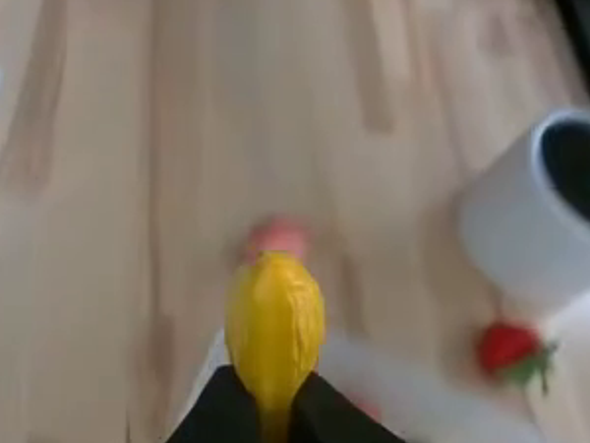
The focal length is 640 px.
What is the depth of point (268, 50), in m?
0.437
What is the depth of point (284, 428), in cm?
9.7
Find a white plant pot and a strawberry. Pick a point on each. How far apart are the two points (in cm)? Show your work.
White plant pot: at (541, 251), depth ≈ 36.0 cm
Strawberry: at (514, 351), depth ≈ 35.0 cm
Gap across the image ≈ 5.9 cm
Depth gap = 36.0 − 35.0 = 1.0 cm
Total distance = √(gap across the image² + depth gap²) = √(5.9² + 1.0²) = 6.0 cm
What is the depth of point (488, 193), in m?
0.386
